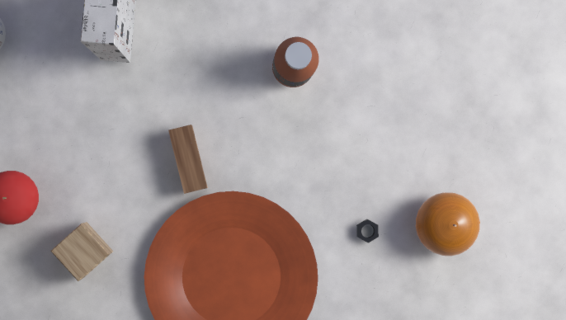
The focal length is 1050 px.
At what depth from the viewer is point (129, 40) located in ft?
4.226

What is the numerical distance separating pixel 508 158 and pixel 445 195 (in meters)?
0.113

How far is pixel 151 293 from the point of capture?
4.245 feet

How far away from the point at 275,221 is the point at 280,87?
0.168 meters

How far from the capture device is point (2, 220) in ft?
4.127

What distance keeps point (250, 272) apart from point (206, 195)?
0.366ft

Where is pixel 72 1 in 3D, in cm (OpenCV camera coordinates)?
(-26.2, -19.8, 131.4)

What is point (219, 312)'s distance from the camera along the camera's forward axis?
130.9 cm

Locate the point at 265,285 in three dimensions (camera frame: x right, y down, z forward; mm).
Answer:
(-22, 157, 1313)

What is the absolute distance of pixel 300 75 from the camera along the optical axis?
4.039 feet

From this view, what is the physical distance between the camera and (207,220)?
1305 mm

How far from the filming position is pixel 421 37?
4.371 feet

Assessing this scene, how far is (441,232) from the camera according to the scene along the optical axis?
4.126ft

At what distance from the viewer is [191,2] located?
1.320 metres

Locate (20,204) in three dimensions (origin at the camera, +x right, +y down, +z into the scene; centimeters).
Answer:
(-31.1, 5.2, 124.9)
